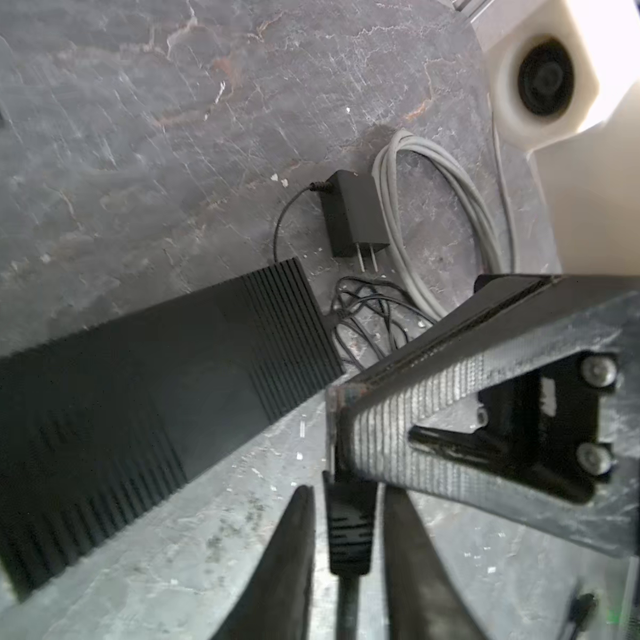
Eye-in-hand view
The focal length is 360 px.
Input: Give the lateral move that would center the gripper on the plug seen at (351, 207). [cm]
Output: right by 0.5
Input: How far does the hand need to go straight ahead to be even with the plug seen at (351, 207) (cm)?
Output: 17.4
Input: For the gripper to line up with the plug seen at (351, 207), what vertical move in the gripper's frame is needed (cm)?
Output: up by 3.5
